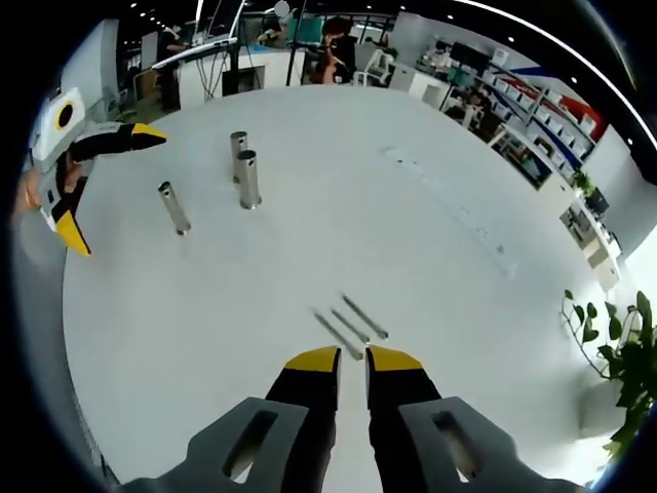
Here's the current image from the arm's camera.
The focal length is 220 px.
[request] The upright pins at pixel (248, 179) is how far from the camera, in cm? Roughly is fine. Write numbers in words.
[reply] Nineteen centimetres.
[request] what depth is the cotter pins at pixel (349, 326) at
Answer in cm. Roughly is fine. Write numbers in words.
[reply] Seventeen centimetres.
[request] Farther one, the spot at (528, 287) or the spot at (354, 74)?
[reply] The spot at (354, 74).
